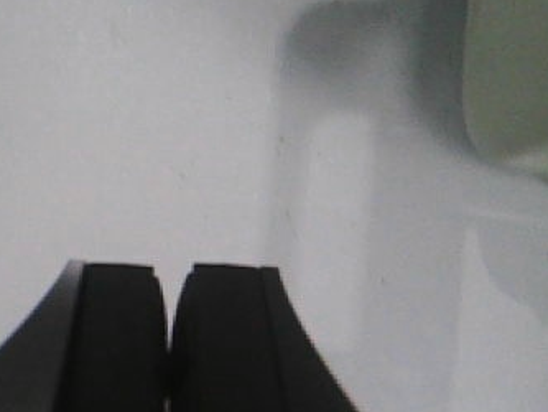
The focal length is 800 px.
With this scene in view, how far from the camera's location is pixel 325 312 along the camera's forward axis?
1.110ft

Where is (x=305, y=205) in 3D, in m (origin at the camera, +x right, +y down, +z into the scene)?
(0.013, 0.000, 0.339)

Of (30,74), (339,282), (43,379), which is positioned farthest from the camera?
(339,282)

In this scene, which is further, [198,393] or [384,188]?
[384,188]

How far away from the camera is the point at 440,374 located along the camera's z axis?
34.6cm

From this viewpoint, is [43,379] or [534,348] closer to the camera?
[43,379]

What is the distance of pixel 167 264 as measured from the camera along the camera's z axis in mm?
326

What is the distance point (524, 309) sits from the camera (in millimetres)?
354

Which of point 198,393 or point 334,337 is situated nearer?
point 198,393

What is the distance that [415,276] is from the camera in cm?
34.6

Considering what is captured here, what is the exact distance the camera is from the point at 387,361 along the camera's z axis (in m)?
0.34

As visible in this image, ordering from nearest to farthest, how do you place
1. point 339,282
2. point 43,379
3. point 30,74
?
point 43,379, point 30,74, point 339,282

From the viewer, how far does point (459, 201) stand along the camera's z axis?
35.1 centimetres

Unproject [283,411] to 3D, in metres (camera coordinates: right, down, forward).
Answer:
(0.001, 0.021, 0.086)

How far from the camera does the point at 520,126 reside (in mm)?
218

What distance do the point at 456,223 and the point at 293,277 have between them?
72 mm

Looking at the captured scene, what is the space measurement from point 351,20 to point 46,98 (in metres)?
0.13

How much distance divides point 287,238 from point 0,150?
12.2cm

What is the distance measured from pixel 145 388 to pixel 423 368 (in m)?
0.27

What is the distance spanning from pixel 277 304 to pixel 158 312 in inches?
0.61

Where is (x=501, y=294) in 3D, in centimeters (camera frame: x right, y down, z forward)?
(9.2, 3.5, 35.3)

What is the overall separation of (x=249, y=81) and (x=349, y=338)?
0.11 meters

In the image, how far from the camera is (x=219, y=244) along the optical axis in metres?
0.33
